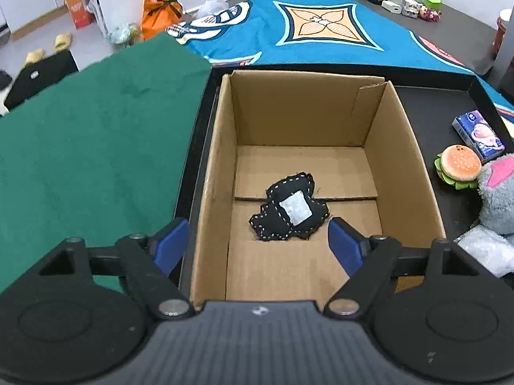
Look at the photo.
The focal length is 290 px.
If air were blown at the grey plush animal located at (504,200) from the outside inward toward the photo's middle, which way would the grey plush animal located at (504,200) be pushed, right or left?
Left
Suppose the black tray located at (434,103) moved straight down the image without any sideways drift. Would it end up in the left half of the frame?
No
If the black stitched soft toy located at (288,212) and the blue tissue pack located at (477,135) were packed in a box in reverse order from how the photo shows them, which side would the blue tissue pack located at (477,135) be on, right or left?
Left
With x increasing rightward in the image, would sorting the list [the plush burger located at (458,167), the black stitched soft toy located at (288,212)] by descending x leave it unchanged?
Yes
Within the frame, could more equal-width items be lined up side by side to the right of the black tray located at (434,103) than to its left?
No
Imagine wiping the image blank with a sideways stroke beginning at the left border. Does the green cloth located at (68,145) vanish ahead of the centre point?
Yes
